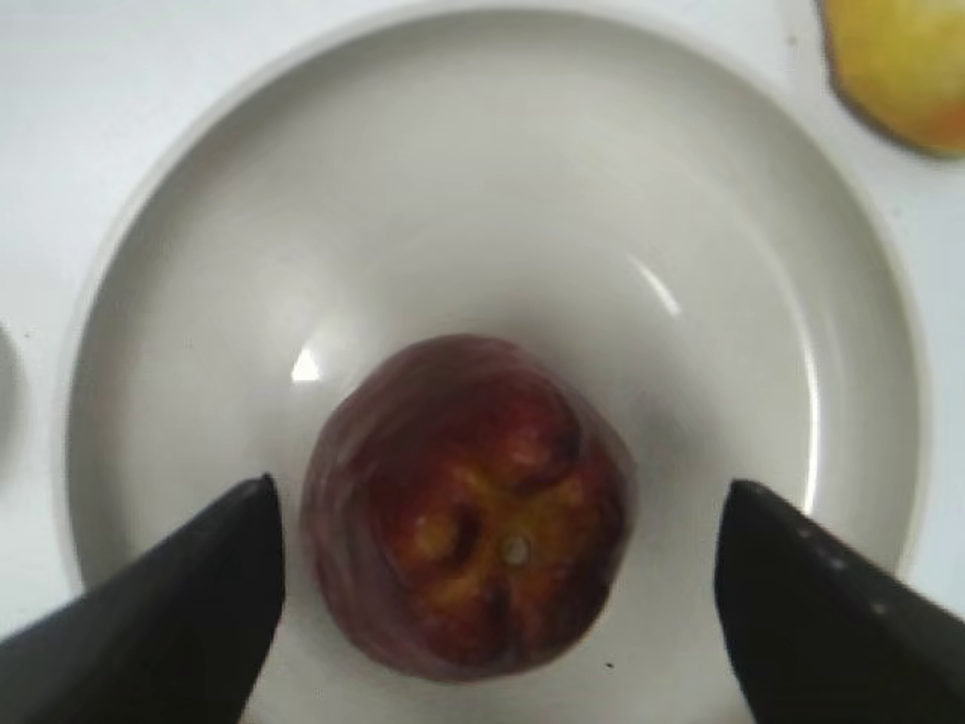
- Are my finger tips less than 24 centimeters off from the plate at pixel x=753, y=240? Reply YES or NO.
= YES.
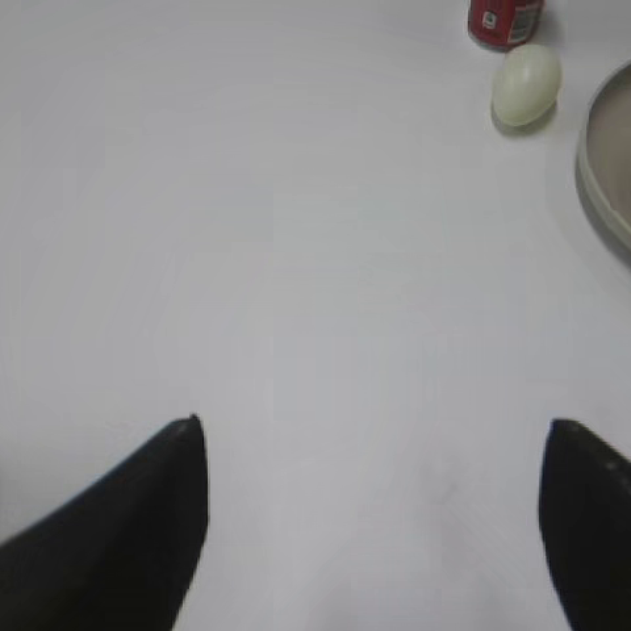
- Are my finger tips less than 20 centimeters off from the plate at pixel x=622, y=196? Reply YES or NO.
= NO.
